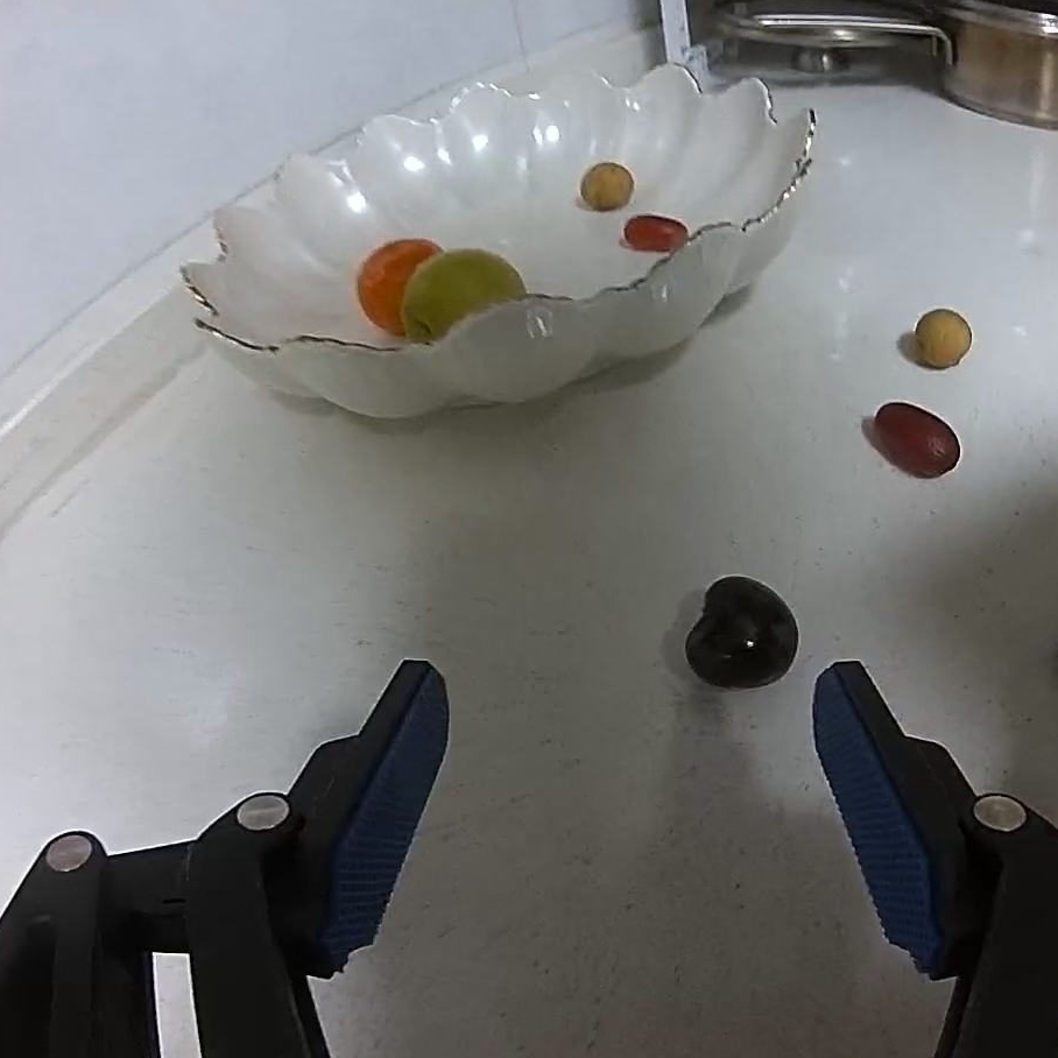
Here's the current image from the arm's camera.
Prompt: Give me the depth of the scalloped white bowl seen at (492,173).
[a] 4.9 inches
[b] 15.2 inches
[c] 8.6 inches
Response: b

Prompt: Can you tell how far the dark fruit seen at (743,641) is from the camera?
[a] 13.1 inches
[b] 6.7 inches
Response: b

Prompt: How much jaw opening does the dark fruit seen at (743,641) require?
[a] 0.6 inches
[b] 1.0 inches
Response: b

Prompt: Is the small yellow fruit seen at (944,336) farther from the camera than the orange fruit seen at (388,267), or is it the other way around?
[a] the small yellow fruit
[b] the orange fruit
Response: b

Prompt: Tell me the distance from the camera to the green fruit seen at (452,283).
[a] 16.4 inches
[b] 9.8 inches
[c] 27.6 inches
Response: b

